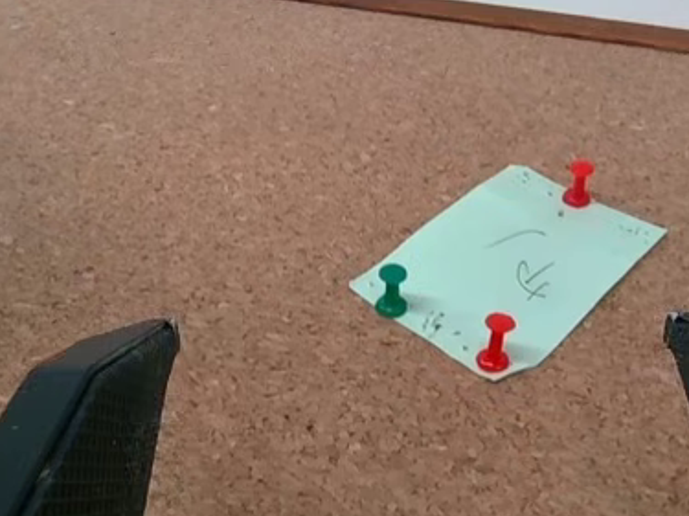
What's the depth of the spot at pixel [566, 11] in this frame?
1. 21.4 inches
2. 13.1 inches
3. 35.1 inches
2
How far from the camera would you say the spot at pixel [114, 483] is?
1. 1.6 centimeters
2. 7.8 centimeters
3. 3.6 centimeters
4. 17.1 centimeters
2
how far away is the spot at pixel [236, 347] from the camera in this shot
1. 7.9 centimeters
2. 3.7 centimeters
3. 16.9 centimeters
3
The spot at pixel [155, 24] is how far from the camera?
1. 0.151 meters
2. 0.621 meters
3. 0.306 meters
3
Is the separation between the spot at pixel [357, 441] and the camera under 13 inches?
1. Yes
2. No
1
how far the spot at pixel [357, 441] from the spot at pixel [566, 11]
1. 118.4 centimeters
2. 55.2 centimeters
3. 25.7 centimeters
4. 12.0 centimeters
3
